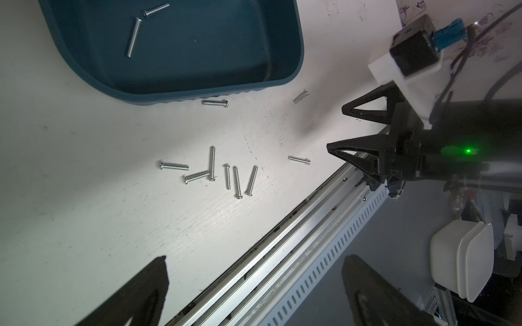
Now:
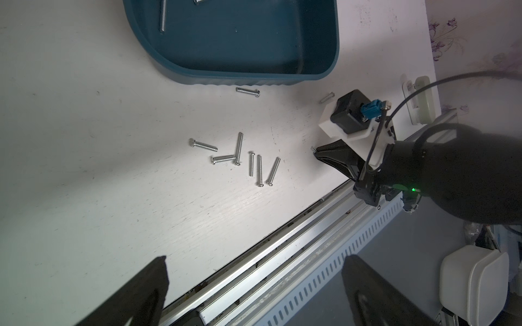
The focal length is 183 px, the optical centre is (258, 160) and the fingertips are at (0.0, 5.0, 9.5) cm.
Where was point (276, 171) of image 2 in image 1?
[254, 180]
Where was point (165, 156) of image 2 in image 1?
[132, 183]
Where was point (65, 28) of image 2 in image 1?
out of view
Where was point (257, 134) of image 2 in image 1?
[230, 145]
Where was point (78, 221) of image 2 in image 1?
[42, 268]
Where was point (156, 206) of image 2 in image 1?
[128, 236]
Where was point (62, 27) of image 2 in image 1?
out of view
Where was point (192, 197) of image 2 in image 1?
[167, 221]
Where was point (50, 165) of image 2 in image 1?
out of view
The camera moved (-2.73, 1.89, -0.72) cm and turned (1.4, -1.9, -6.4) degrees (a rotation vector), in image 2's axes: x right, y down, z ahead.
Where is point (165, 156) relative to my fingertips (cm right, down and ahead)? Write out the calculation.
Same point in image 1: (132, 183)
Lens distortion: small
Corrected for the turn = (132, 183) rotated by (-1.4, 1.9, 6.4) degrees = (138, 173)
Shift in x = 138 - 165 = -27 px
Pixels from centre = 138 - 258 = -120 px
Depth = (focal length · move right - pixels from centre · move ahead) / shift = (183 · (-2.73) - (-120) · (-0.72)) / (-27) = (-499.59 - 86.4) / (-27) = -585.99 / (-27) = 21.7 cm
Right of the camera = (x - centre x) · depth / focal length = (165 - 258) · 21.7 / 183 = -11.0 cm
Down from the camera = (y - centre y) · depth / focal length = (156 - 160) · 21.7 / 183 = -0.5 cm
Offset = (right, down, depth) - fingertips = (-11.0, -0.5, 21.7) - (0.0, 5.0, 9.5) = (-11.0, -5.5, 12.2) cm
Between the fingers? no
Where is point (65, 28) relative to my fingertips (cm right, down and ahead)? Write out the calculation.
Same point in image 1: out of view, so can't triangulate
Depth by eye ≈ 17.8 cm
Right of the camera ≈ -18.8 cm
Down from the camera ≈ -12.1 cm
Offset = (right, down, depth) - fingertips = (-18.8, -12.1, 17.8) - (0.0, 5.0, 9.5) = (-18.8, -17.1, 8.3) cm
Between the fingers? no
